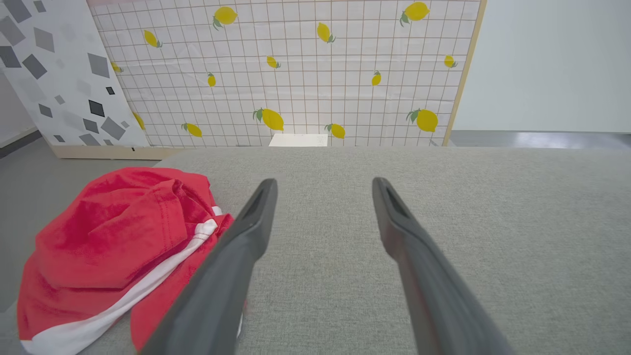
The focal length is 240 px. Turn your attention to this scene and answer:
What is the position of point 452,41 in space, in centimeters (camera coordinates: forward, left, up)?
(74.3, -43.2, 39.8)

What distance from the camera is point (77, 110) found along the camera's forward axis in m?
0.986

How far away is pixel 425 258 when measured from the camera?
0.068m

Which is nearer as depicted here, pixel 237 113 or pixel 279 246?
pixel 279 246

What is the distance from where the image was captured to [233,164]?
40.2cm

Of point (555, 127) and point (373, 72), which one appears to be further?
point (555, 127)

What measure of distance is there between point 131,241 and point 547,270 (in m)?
0.380

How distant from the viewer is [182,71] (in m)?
0.855

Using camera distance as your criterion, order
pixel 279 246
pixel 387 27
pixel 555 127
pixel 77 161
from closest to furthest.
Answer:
pixel 279 246, pixel 387 27, pixel 555 127, pixel 77 161

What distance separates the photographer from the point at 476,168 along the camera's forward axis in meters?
0.361

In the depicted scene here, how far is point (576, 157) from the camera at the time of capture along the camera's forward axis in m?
0.387

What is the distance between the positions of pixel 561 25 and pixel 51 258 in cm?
142.3

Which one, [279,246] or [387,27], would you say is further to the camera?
[387,27]

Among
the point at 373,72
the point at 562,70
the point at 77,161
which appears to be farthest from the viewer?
the point at 77,161

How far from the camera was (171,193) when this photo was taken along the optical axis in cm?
21.7

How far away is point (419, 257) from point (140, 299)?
0.239 meters

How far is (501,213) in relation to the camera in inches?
10.89

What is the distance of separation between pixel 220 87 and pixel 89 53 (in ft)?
1.612

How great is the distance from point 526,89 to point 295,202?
3.851ft

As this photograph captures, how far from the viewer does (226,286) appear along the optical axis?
2.47 inches

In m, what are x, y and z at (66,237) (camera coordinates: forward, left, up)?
(0.205, 0.224, -0.063)

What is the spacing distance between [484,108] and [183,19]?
120.8cm

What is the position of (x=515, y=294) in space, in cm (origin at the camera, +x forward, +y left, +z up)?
(20.0, -17.4, -11.0)
